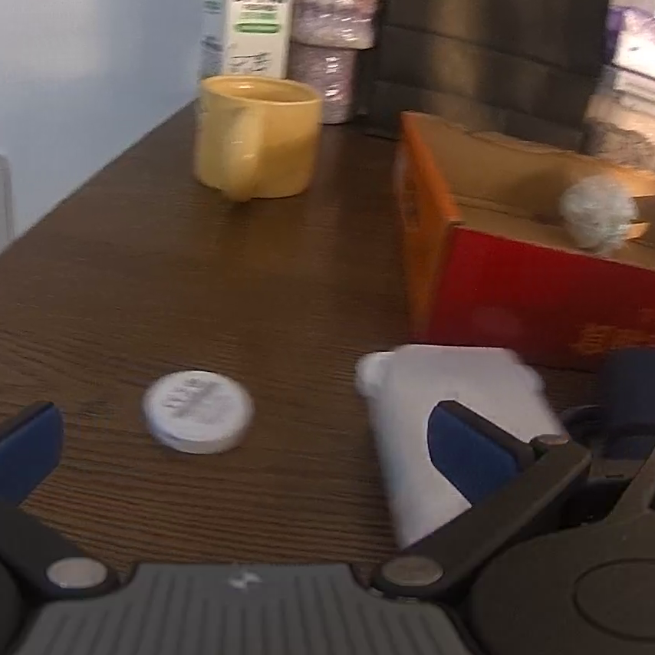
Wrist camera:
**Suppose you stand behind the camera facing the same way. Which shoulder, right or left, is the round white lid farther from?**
Right.

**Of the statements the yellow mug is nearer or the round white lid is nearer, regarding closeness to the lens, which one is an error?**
The yellow mug is nearer.

